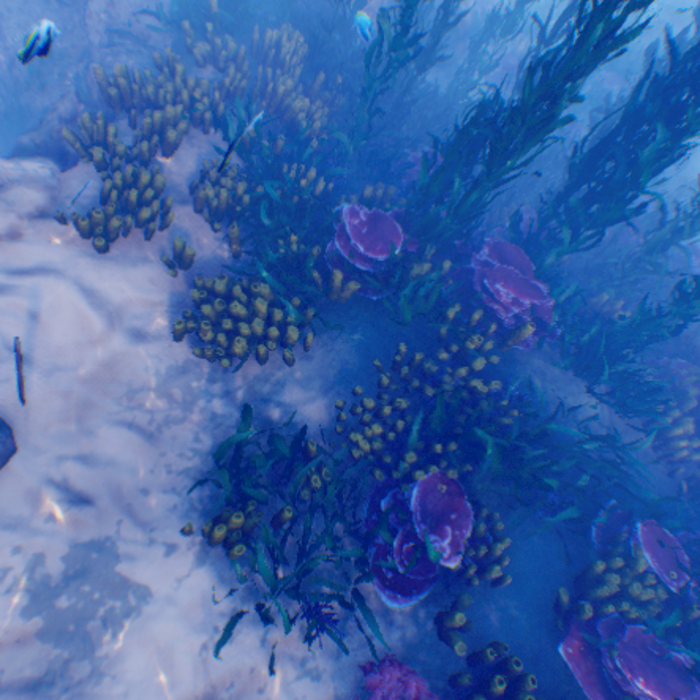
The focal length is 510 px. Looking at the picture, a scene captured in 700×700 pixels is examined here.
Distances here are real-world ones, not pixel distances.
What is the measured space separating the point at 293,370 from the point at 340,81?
668cm

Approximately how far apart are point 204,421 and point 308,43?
28.6 ft

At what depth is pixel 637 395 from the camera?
8501 mm

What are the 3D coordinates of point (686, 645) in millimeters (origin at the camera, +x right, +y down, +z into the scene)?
(4083, 3618, 6477)

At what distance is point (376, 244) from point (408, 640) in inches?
208

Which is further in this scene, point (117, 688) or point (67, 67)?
point (67, 67)

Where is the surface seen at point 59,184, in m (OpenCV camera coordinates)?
(-4.28, -2.43, 7.14)

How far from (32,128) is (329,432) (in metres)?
7.72

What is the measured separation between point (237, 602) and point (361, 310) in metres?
4.32

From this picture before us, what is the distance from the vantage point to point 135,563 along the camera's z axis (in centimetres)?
553

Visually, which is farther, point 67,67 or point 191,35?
point 67,67

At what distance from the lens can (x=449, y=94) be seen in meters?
12.9

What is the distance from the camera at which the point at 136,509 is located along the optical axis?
583 centimetres

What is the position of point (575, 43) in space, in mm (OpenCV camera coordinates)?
(2549, -3498, 5988)

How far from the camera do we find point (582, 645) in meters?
6.24

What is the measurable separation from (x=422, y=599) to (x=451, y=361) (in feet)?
10.8

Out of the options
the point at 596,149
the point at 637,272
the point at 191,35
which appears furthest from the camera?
the point at 637,272

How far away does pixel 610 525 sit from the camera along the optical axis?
7492 mm

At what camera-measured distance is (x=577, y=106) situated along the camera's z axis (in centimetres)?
1668

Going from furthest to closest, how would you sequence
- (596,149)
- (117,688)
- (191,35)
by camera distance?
(191,35) → (596,149) → (117,688)

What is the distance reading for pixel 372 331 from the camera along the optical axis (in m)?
7.69

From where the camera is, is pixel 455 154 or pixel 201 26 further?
pixel 201 26

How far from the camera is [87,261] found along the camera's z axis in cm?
679
